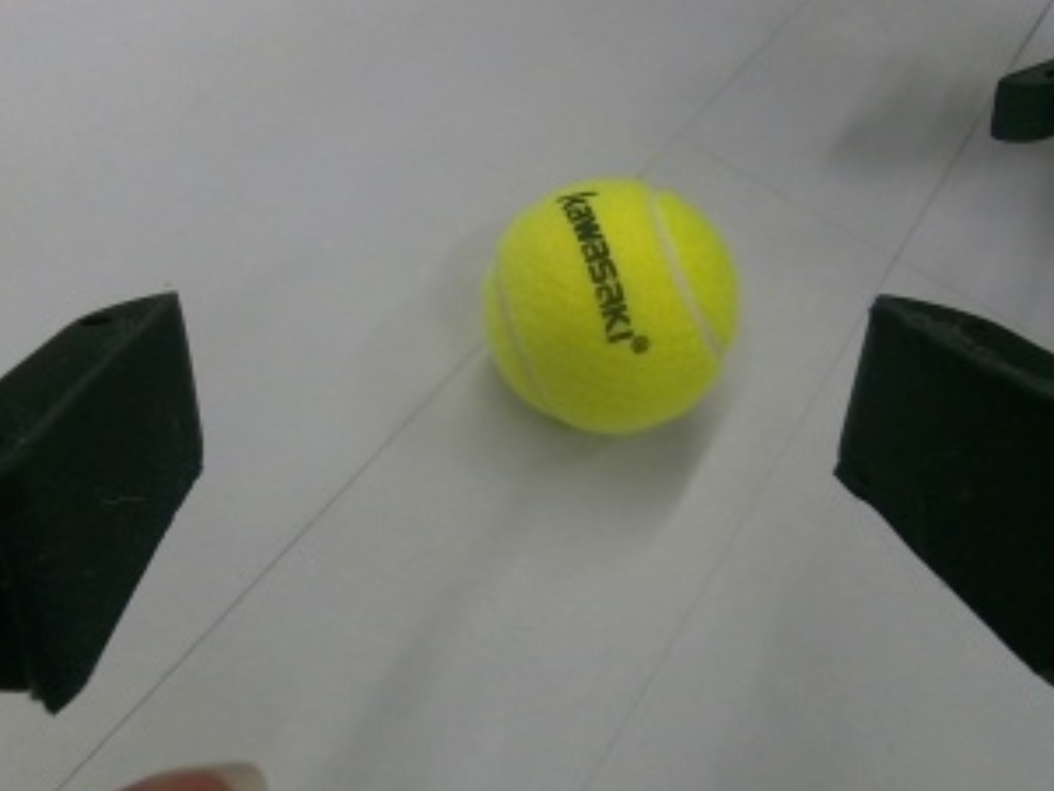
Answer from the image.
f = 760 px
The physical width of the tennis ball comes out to 60 millimetres.
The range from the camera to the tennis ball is 174 millimetres.
